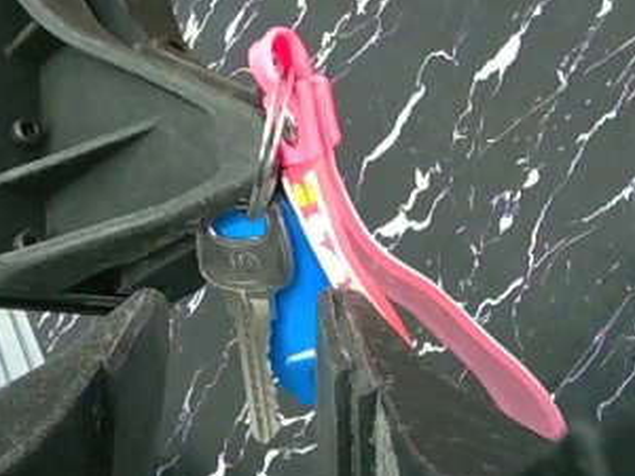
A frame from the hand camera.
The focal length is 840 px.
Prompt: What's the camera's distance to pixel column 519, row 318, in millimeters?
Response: 352 mm.

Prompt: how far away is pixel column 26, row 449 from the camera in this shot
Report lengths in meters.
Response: 0.074 m.

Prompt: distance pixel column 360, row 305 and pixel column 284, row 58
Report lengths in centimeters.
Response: 4.8 cm.

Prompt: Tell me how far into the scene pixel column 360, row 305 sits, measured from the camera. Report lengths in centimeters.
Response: 13.1 cm.

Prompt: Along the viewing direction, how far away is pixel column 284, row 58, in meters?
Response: 0.148 m.

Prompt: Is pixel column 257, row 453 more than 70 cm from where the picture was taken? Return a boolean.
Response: False

